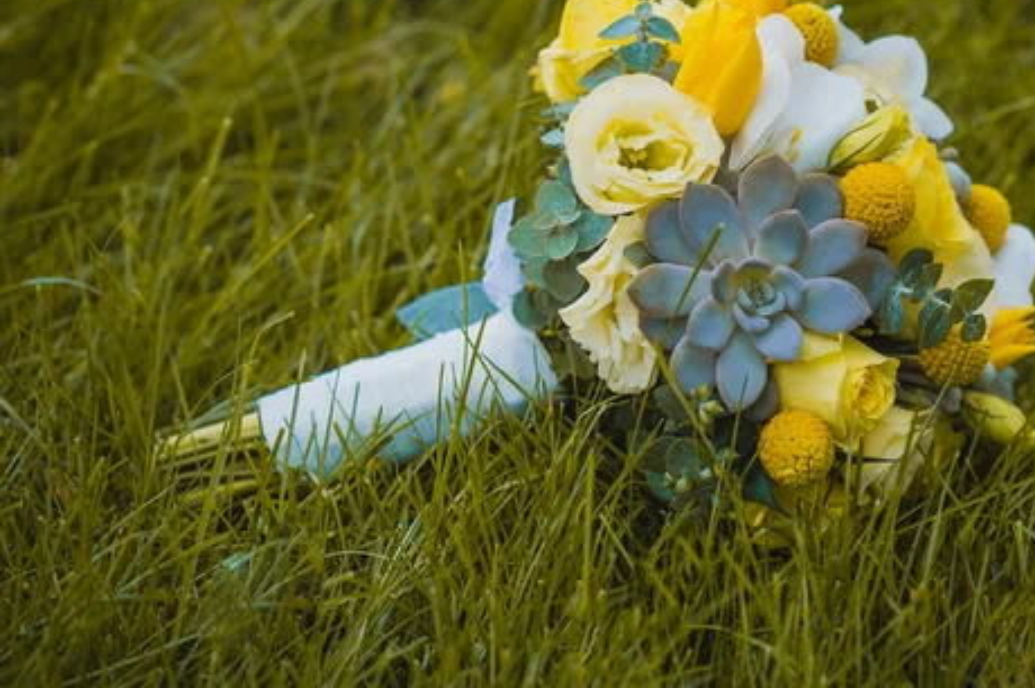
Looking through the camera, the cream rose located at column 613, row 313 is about 33.7 inches away.
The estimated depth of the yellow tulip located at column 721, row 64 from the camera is 33.6 inches.
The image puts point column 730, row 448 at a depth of 33.4 inches.
